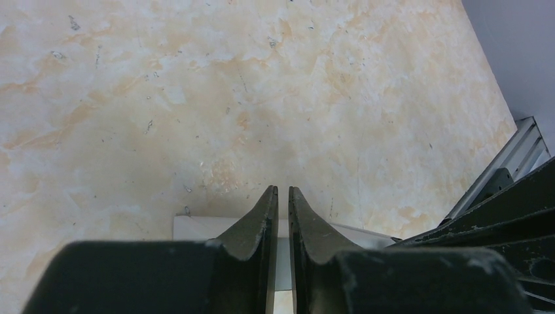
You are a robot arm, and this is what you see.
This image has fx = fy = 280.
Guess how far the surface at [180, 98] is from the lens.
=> 21.2 cm
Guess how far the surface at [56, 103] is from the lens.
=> 17.2 cm
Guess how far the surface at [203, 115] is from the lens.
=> 21.9 cm
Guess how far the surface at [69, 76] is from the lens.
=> 17.9 cm
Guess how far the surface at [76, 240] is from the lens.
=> 16.4 cm
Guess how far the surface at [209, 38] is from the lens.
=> 23.5 cm
